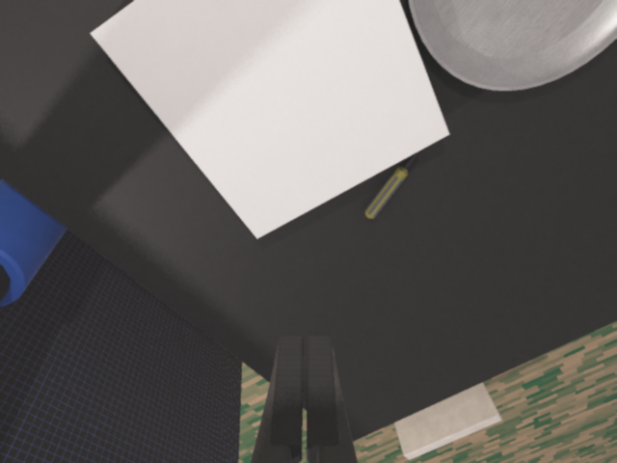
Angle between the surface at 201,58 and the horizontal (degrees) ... 0 deg
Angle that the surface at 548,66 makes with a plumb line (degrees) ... 53 deg
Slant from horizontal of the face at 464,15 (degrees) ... 0 deg
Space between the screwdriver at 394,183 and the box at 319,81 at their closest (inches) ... 0.2 in
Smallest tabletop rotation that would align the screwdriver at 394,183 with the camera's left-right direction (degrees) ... 59 deg
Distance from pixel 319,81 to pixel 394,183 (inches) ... 5.2 in
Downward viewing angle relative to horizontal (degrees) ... 56 deg
